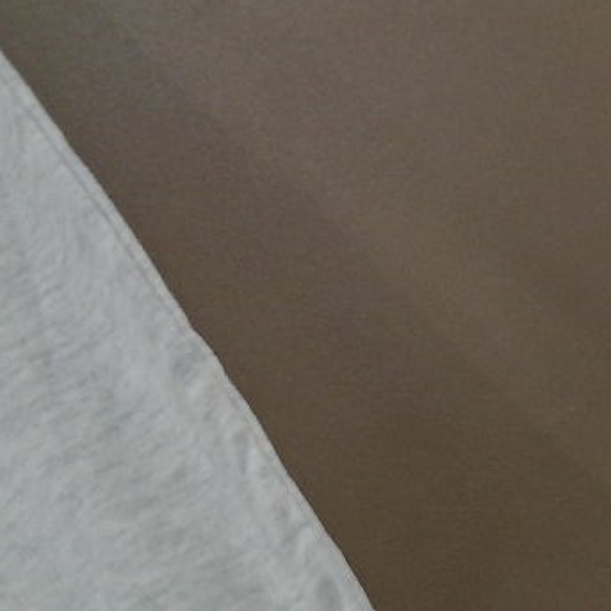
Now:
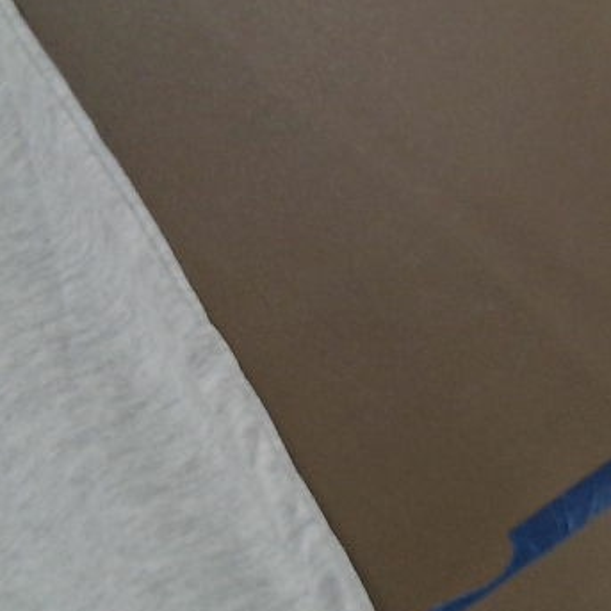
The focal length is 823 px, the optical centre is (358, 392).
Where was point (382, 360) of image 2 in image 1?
[451, 473]
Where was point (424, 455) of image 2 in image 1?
[504, 579]
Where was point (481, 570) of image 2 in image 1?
out of view
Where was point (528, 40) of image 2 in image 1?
[597, 116]
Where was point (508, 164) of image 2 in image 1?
[582, 252]
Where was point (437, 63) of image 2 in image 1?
[498, 144]
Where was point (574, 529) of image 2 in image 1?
out of view
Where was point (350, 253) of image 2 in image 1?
[410, 355]
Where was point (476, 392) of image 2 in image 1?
[559, 506]
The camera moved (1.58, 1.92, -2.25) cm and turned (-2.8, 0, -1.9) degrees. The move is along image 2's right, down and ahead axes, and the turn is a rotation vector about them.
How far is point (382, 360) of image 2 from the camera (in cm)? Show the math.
Same point in image 1: (451, 473)
Lens distortion: small
Without the rotation = (451, 473) rotated by (2.8, 0, 1.9) degrees = (449, 436)
Shift in y = 436 - 360 = 76 px
Pixels from centre = 436 - 392 = 44 px
Depth = (focal length * move down - pixels from centre * move ahead) / shift = (823 * 1.92 - 44 * (-2.25)) / 76 = (1580.16 - (-99)) / 76 = 1679.16 / 76 = 22.1 cm
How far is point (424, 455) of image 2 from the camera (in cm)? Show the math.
Same point in image 1: (504, 579)
Lens distortion: small
Without the rotation = (504, 579) rotated by (2.8, 0, 1.9) degrees = (497, 542)
Shift in y = 542 - 455 = 87 px
Pixels from centre = 542 - 392 = 150 px
Depth = (focal length * move down - pixels from centre * move ahead) / shift = (823 * 1.92 - 150 * (-2.25)) / 87 = (1580.16 - (-337.5)) / 87 = 1917.66 / 87 = 22.0 cm
